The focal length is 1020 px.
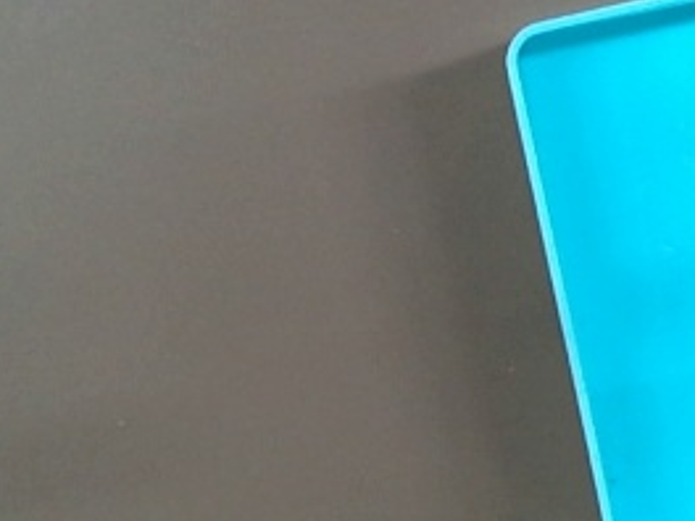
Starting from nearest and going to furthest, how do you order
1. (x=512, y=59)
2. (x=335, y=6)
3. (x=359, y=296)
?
1. (x=512, y=59)
2. (x=335, y=6)
3. (x=359, y=296)

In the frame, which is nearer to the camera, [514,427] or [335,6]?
[335,6]

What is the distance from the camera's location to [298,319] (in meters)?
0.534

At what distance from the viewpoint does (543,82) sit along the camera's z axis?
0.491 metres

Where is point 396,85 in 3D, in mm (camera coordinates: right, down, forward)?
(25, -86, 499)

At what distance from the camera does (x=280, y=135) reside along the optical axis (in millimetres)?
511

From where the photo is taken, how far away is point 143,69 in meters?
0.509

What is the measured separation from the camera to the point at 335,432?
21.59 inches

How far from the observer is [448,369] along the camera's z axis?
53.4 cm

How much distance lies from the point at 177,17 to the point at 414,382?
219 millimetres

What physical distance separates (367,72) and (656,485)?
0.269 m

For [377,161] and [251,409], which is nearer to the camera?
[377,161]

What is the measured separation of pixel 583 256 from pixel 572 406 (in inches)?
3.23

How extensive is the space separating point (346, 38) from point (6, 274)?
0.693 ft

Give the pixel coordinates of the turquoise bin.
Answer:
[551,227]

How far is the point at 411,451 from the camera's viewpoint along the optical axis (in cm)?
54.7

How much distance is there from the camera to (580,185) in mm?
503

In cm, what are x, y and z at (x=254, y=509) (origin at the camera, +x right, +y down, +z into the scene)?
(-4.9, 13.4, 56.4)
